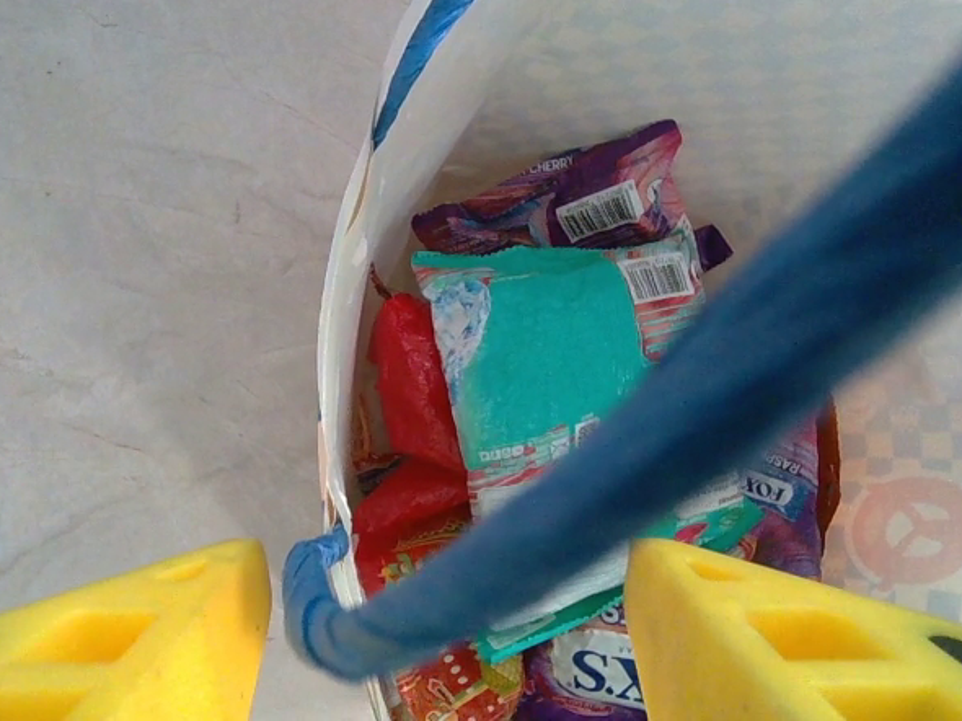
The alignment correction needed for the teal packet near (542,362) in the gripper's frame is 4 centimeters right and 4 centimeters down.
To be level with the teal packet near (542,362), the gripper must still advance 13 centimeters.
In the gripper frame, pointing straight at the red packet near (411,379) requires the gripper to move down.
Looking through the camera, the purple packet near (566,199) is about 29 centimeters away.
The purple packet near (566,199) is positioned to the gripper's right.
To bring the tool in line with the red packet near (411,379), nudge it left.
